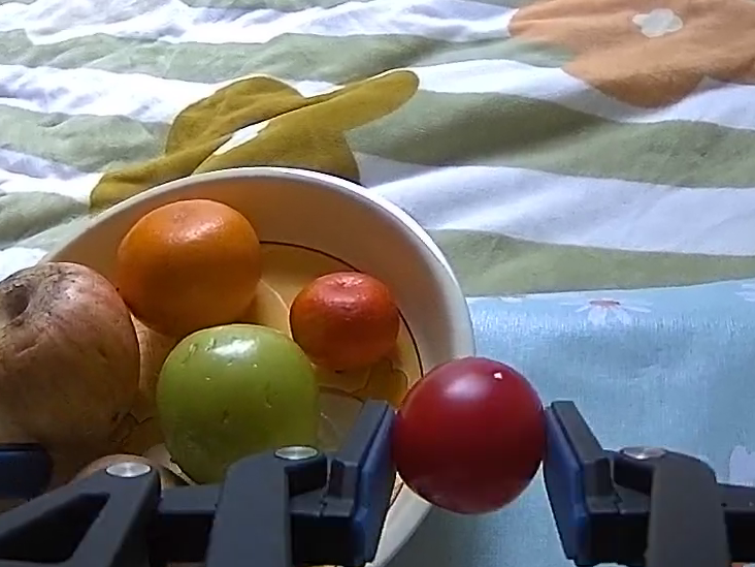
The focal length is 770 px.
**how wide would u say the red cherry tomato is
1: 1.5 cm
2: 2.7 cm**
2

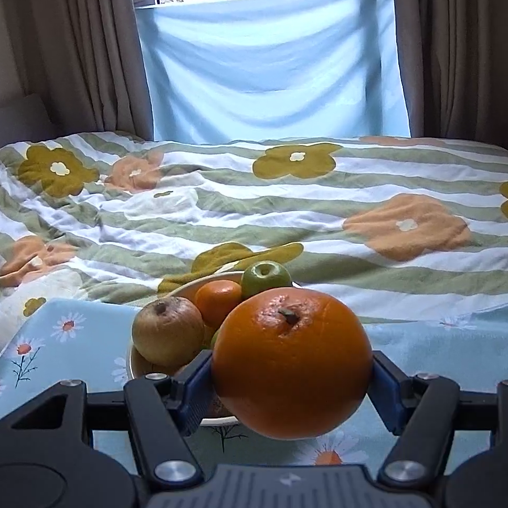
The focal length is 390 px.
**how wide would u say the orange seen at <290, 353> is
1: 9.2 cm
2: 2.9 cm
3: 5.1 cm**
3

